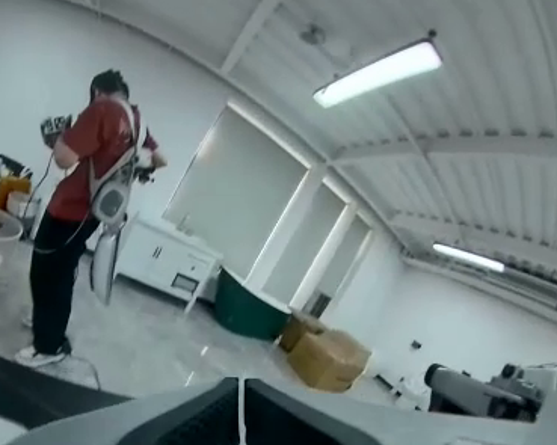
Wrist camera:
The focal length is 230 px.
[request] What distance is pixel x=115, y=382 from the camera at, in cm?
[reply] I'd say 90.6cm.
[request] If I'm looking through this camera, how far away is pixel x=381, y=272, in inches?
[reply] Approximately 191.1in.
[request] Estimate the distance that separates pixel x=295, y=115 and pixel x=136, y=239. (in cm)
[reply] The distance is about 257.9cm.
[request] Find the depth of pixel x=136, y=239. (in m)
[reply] Approximately 2.074m.
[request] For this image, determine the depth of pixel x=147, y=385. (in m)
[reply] Depth: 1.044m.
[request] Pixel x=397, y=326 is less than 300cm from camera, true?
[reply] no
